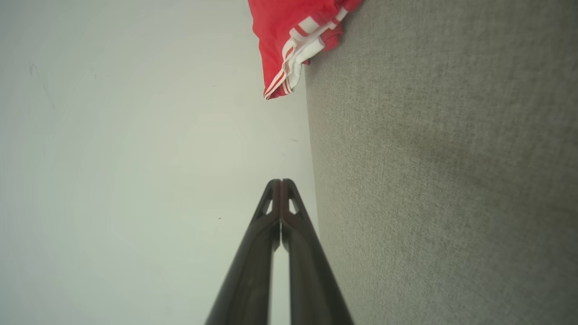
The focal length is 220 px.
Estimate how far from the lens point (161, 51) is. (Unit: inches) Tell me briefly.
=> Looks like 14.4 inches.
How far is point (161, 51) to point (150, 74)? (Unit: inches) Tell me briefly.
=> roughly 1.7 inches
Depth reading at point (150, 74)? (Unit: inches) Tell me briefly.
=> Roughly 14.6 inches from the viewpoint.
